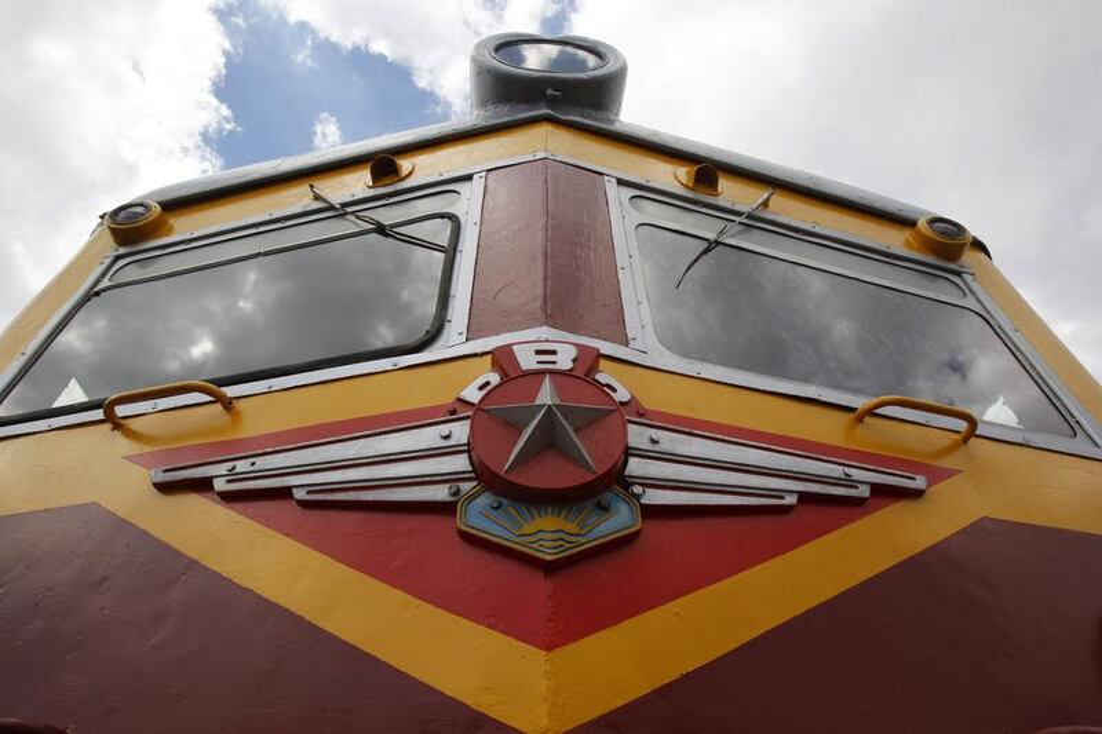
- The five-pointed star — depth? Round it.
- 169 centimeters
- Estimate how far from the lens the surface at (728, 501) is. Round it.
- 172 centimeters
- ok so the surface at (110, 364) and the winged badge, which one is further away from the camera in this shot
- the surface at (110, 364)
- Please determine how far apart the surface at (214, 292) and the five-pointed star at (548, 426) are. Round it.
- 125 centimeters
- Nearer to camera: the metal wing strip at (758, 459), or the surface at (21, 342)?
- the metal wing strip at (758, 459)
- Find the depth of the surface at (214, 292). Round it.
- 257 centimeters
